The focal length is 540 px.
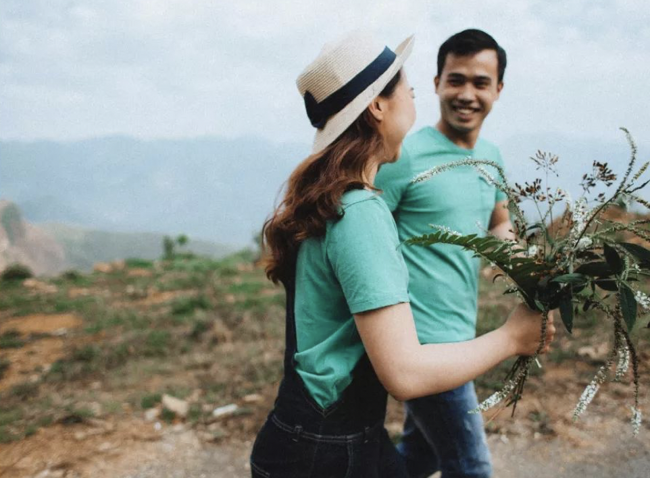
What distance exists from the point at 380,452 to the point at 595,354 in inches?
142

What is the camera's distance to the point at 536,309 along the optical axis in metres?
1.46

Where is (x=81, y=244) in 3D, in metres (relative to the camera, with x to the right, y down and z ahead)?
(-17.11, 0.40, 38.00)

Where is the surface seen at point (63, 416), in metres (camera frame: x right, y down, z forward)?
(-1.96, 1.33, 4.06)

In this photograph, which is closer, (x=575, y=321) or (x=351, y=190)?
(x=351, y=190)

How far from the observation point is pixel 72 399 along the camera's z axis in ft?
14.6

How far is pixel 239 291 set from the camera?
7.86 m

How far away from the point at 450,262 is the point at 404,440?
88cm

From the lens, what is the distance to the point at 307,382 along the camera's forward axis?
1465 mm

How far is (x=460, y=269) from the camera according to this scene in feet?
7.29

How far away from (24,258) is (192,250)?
18.4m

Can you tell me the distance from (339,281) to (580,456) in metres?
2.92

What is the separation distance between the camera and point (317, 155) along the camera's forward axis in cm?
149

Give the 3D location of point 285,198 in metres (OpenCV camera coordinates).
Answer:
(-0.11, -0.12, 1.54)

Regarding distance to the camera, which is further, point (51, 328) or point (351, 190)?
point (51, 328)

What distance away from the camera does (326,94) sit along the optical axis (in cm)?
151

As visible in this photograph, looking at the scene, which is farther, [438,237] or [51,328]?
[51,328]

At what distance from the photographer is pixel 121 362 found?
5.36 m

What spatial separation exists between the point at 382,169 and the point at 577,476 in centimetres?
236

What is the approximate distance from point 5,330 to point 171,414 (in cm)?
346

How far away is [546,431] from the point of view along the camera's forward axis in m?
3.70

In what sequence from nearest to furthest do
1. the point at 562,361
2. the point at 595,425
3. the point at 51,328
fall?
1. the point at 595,425
2. the point at 562,361
3. the point at 51,328

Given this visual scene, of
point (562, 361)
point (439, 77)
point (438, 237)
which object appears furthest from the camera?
point (562, 361)
